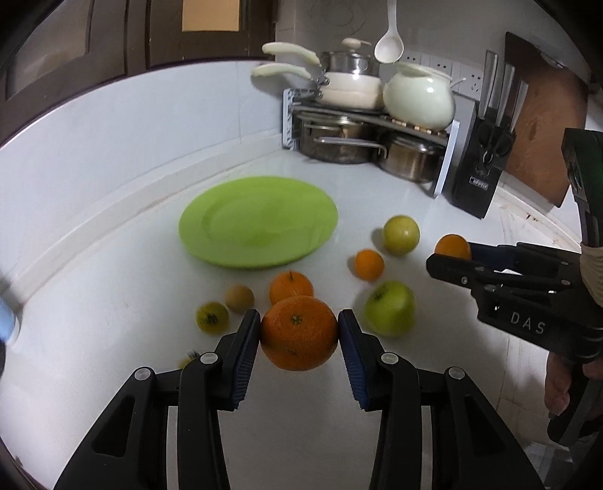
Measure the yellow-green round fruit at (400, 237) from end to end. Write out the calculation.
Physical span ≈ 4.7 cm
Edges: (399, 215), (402, 255)
Apparent span = √((402 - 399)² + (255 - 215)²) = 40 px
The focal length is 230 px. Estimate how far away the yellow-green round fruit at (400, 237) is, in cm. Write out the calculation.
Distance = focal length × physical span / apparent span = 230 × 4.7 / 40 = 27.0 cm
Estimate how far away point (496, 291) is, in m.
0.08
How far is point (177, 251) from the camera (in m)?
0.27
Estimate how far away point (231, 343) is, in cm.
8.6
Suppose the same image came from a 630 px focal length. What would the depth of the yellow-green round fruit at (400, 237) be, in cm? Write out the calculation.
Distance = focal length × physical span / apparent span = 630 × 4.7 / 40 = 74.0 cm
